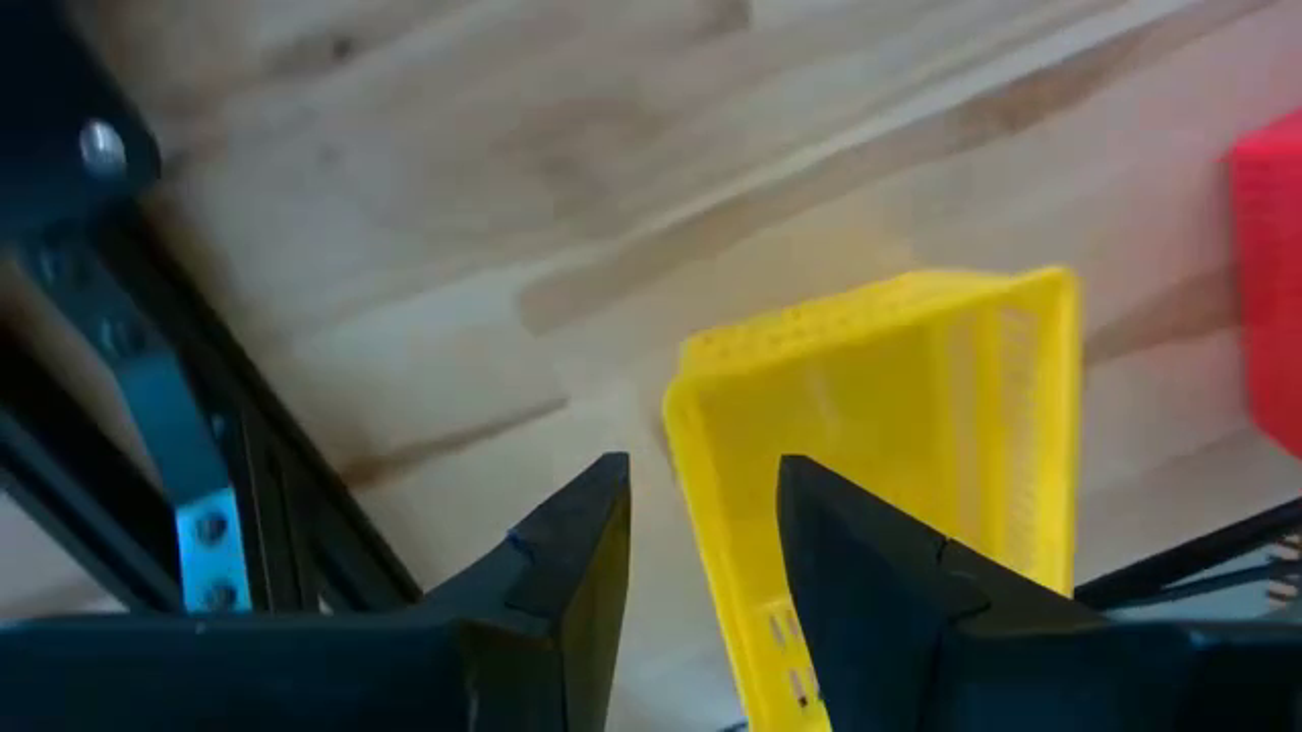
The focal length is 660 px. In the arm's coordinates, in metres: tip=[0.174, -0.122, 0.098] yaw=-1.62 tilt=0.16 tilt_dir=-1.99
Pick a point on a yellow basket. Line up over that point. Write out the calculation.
Yellow basket: at (906, 379)
Going straight down, the gripper lands at: (634, 291)
Error right in the picture ≈ 0.099 m
Error up in the picture ≈ -0.037 m
Picture right, in the arm's axes = (cos(yaw), sin(yaw)) = (cos(-1.62), sin(-1.62)) = (-0.049, -0.999)
Picture up, in the arm's axes = (-sin(yaw), cos(yaw)) = (0.999, -0.049)
Move = error right × picture right + error up × picture up = 0.099 × (-0.049, -0.999) + (-0.037) × (0.999, -0.049) = (-0.042, -0.097) m
New position = tip + move = (0.174, -0.122) + (-0.042, -0.097) = (0.132, -0.219) m
Length of the move = √((-0.042)² + (-0.097)²) = 0.106 m
Lined up before the move (within 0.02 m)? 0.106 ≥ 0.02, so no
